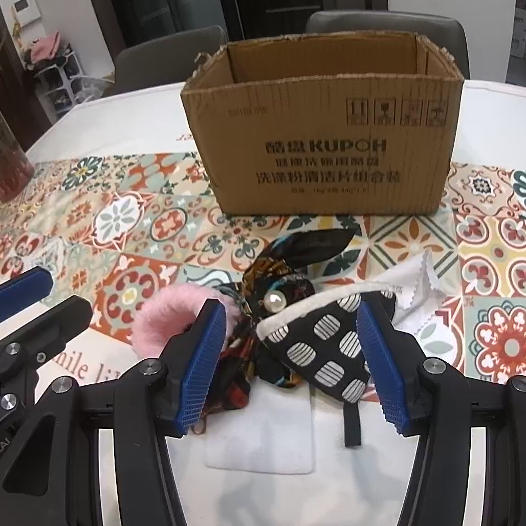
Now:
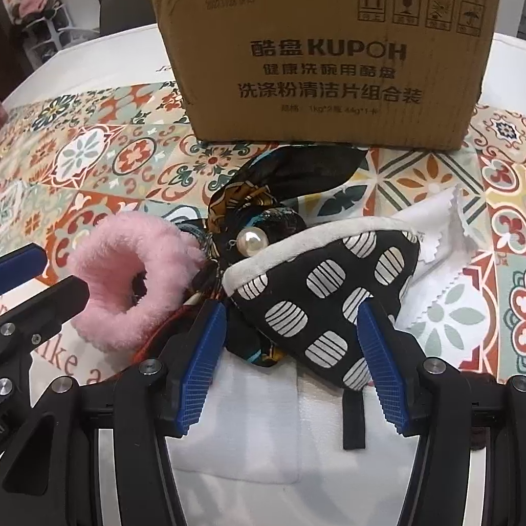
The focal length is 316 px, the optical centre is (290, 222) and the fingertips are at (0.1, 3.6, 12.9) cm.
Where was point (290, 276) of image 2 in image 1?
[303, 326]
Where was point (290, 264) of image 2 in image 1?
[303, 319]
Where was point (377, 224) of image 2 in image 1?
[361, 288]
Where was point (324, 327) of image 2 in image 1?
[327, 358]
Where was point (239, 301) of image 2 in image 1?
[268, 343]
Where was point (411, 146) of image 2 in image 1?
[396, 213]
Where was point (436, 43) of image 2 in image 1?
[410, 136]
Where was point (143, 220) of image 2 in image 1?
[196, 288]
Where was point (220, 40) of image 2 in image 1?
[240, 141]
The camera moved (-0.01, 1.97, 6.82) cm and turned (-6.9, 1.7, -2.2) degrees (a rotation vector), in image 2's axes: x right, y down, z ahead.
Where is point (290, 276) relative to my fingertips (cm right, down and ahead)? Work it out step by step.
Match in image 1: (303, 326)
Lens distortion: small
Corrected for the turn = (303, 326) rotated by (6.9, -1.7, 2.2) degrees = (290, 285)
Shift in y = 285 - 276 = 9 px, too small to triangulate
Depth by eye ~ 12.9 cm
Right of the camera = (x - centre x) * depth / focal length = (290 - 290) * 12.9 / 316 = 0.0 cm
Down from the camera = (y - centre y) * depth / focal length = (276 - 222) * 12.9 / 316 = 2.2 cm
Offset = (right, down, depth) - fingertips = (0.0, 2.2, 12.9) - (0.1, 3.6, 12.9) = (-0.1, -1.4, 0.0) cm
Between the fingers? maybe
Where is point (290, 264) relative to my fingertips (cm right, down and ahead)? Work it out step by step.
Match in image 1: (303, 319)
Lens distortion: too large to triangulate
Depth by eye ~ 12.9 cm
Right of the camera = (x - centre x) * depth / focal length = (290 - 290) * 12.9 / 316 = 0.0 cm
Down from the camera = (y - centre y) * depth / focal length = (264 - 222) * 12.9 / 316 = 1.7 cm
Offset = (right, down, depth) - fingertips = (0.0, 1.7, 12.9) - (0.1, 3.6, 12.9) = (-0.1, -1.9, 0.0) cm
Between the fingers? no
